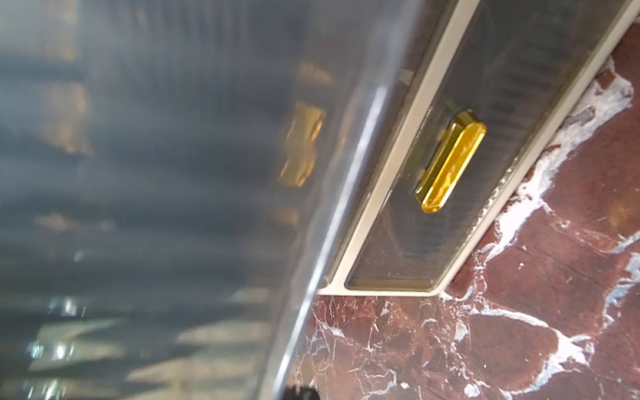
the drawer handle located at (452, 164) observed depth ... 18.3 centimeters
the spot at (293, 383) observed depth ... 55.2 centimeters
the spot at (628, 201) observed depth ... 17.8 centimeters
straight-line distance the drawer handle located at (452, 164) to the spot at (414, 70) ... 4.7 centimeters
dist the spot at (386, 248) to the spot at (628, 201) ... 10.6 centimeters
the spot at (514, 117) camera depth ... 18.9 centimeters
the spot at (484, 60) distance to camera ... 16.3 centimeters
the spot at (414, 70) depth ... 15.7 centimeters
